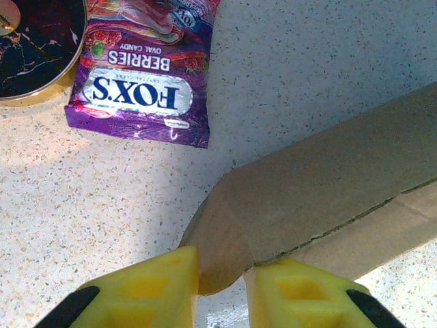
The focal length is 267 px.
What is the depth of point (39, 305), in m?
0.249
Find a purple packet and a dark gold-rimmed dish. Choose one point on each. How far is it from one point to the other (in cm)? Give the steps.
Purple packet: pixel (140, 75), depth ≈ 23.2 cm
Dark gold-rimmed dish: pixel (34, 48), depth ≈ 23.9 cm
Gap across the image ≈ 10.2 cm
Depth gap = 23.9 − 23.2 = 0.7 cm
Straight-line distance = √(gap across the image² + depth gap²) = √(10.2² + 0.7²) = 10.2 cm
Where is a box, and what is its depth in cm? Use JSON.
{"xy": [321, 184], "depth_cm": 8.8}
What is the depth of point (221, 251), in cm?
8.6
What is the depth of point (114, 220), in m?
0.259
